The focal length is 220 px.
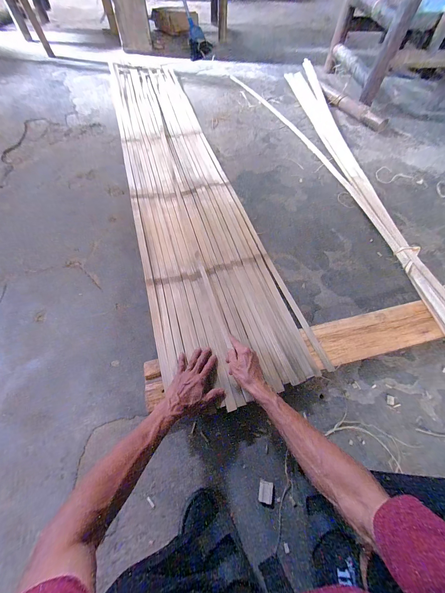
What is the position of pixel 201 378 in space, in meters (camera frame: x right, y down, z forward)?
(-0.045, 0.175, 0.478)

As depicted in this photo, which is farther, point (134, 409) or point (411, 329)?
point (411, 329)

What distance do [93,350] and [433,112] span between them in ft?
6.23

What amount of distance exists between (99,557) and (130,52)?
239.5cm

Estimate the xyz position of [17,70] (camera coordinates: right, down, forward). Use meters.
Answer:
(-1.142, -1.259, 1.241)

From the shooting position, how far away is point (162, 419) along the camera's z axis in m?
0.38

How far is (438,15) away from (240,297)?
1.48 meters

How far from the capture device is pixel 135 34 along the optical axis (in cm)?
141.7

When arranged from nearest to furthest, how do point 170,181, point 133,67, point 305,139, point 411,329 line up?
point 411,329 → point 170,181 → point 305,139 → point 133,67

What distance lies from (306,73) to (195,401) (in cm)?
182.5

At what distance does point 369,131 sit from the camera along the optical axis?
1114 mm

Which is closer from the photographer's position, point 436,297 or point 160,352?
point 160,352

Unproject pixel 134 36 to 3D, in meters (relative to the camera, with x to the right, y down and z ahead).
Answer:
(-0.561, -1.655, 1.414)

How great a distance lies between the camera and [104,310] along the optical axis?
0.64 meters

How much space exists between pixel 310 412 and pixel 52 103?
1.75 metres

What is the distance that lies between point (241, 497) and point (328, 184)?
42.80 inches

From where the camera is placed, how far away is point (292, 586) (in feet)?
1.24

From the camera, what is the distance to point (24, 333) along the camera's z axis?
1.981 feet

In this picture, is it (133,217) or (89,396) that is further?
(133,217)

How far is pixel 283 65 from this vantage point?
4.683 feet

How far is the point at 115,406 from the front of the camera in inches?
20.97

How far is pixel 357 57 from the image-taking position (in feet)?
3.86

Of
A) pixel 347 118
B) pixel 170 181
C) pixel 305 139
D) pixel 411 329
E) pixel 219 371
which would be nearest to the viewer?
pixel 219 371
